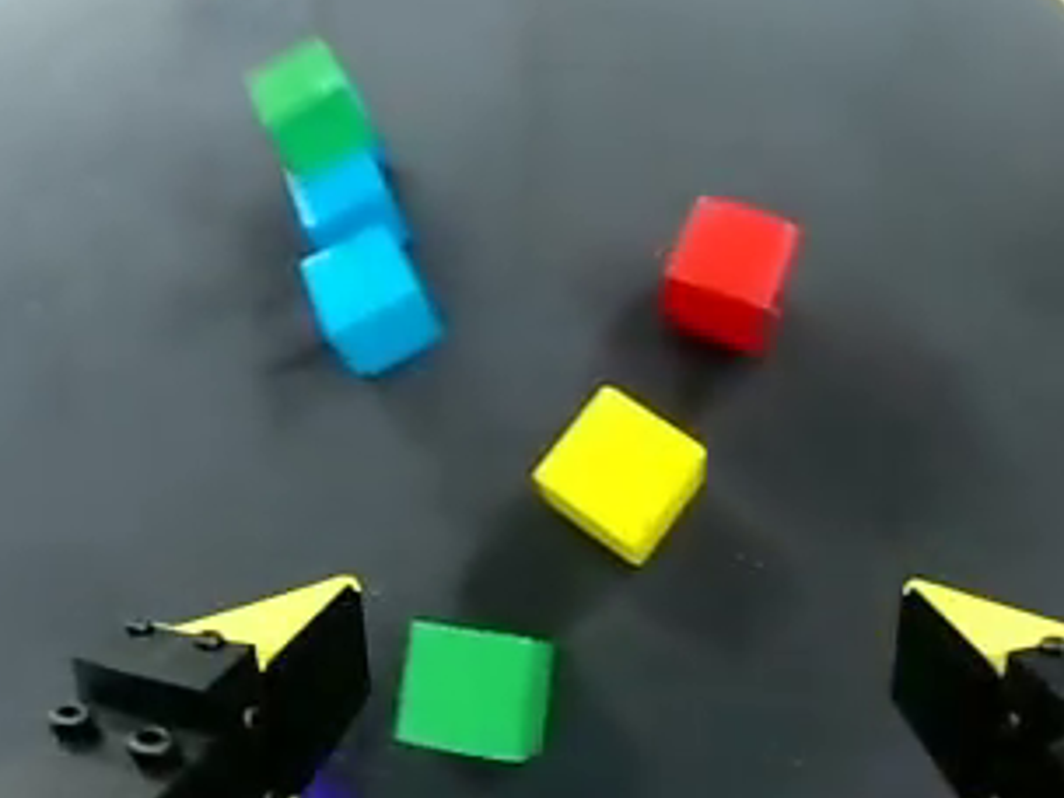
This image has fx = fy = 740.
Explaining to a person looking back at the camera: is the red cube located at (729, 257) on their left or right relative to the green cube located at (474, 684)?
left
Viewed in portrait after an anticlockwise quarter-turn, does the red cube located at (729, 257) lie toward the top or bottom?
top
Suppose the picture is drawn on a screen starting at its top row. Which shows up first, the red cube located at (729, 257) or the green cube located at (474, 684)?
the red cube
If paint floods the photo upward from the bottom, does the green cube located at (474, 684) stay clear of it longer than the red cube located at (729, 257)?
no
